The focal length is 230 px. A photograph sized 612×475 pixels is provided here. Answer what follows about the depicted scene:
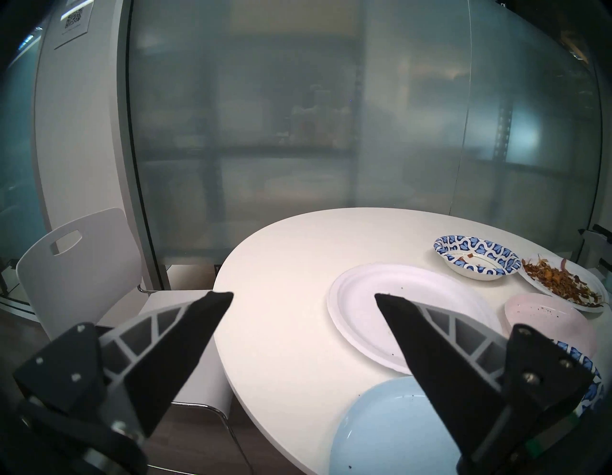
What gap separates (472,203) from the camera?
3.314 feet

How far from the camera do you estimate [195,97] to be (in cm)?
78.6

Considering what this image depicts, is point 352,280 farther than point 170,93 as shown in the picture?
No

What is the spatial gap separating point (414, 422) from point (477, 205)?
44.46 inches

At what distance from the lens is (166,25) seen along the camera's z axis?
2.190 ft

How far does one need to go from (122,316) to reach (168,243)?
525mm

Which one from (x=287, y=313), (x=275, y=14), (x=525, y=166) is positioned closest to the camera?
(x=287, y=313)

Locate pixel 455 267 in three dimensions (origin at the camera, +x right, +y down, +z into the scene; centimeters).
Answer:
(29.4, 6.1, 43.1)

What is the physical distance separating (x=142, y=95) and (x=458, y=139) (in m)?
1.274

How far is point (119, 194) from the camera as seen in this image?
81.8 centimetres

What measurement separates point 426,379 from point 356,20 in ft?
3.466

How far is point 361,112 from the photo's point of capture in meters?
0.846

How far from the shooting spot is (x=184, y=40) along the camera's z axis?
702 millimetres

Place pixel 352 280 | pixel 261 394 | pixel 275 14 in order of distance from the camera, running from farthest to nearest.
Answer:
pixel 275 14, pixel 352 280, pixel 261 394

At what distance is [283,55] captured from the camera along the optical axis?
75.5cm

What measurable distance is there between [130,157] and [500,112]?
155.7cm

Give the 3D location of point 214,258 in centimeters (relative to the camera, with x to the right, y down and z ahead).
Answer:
(-41.5, 10.1, 104.6)

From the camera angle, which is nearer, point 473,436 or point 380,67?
point 473,436

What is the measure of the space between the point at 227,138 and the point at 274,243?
52.2 cm

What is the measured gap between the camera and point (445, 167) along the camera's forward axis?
37.02 inches

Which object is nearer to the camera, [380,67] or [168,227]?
[380,67]

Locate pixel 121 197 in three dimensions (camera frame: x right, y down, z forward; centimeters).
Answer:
(-71.9, -15.1, 82.4)

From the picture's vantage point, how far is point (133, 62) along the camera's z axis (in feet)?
2.312
